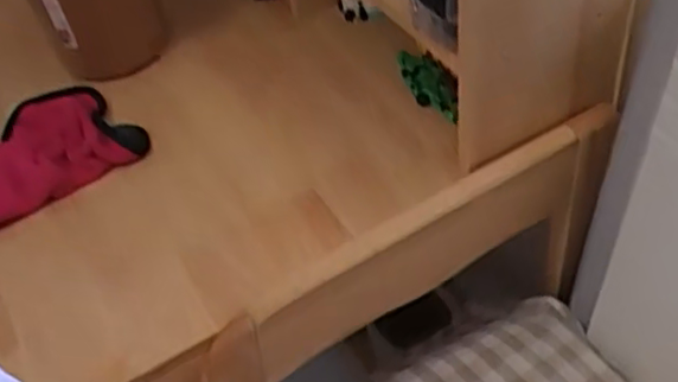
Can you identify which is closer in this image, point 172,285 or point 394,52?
point 172,285

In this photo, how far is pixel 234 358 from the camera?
0.62 meters

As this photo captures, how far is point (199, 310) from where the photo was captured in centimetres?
64.2

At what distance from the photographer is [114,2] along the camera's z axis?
2.548ft

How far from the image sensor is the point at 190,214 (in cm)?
72.3

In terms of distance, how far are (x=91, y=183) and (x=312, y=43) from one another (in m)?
0.29

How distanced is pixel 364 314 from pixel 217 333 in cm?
12.2

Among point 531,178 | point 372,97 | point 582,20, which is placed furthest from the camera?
point 372,97

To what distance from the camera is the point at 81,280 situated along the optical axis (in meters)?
0.69

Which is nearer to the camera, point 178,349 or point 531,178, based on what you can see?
point 178,349

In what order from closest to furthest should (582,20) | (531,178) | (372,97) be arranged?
(582,20) → (531,178) → (372,97)

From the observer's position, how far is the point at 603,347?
728 millimetres

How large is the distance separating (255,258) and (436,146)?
20.0 centimetres

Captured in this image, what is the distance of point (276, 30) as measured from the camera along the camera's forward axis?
3.096 ft

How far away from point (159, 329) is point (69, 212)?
0.16 m

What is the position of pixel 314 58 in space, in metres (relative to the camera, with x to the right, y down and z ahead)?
(-0.026, -0.145, 0.880)

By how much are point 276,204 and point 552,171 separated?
0.814 ft

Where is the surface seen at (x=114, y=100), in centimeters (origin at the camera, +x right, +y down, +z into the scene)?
(-23.5, -9.5, 85.9)

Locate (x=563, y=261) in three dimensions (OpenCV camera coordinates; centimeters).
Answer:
(23.1, 7.3, 80.9)

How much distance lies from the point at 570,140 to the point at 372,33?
26.7cm

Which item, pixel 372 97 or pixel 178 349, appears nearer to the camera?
pixel 178 349

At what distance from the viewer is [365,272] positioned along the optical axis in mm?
624

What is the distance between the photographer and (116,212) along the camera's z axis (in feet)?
2.35
